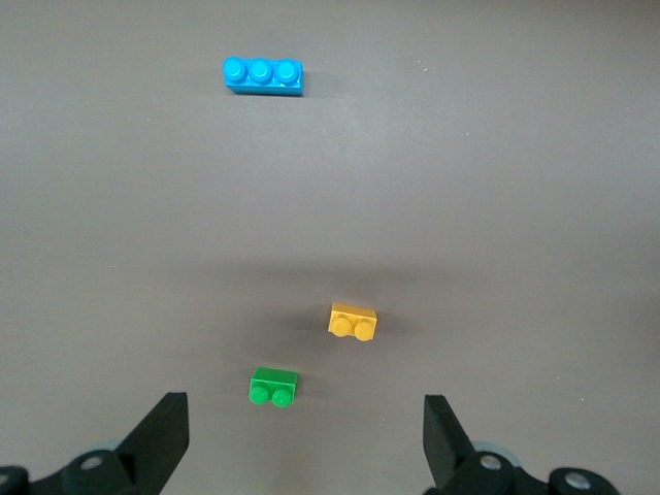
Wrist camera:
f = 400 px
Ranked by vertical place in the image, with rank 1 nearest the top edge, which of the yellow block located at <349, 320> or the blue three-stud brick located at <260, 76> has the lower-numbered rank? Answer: the blue three-stud brick
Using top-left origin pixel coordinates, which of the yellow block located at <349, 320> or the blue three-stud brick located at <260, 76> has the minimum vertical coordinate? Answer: the blue three-stud brick
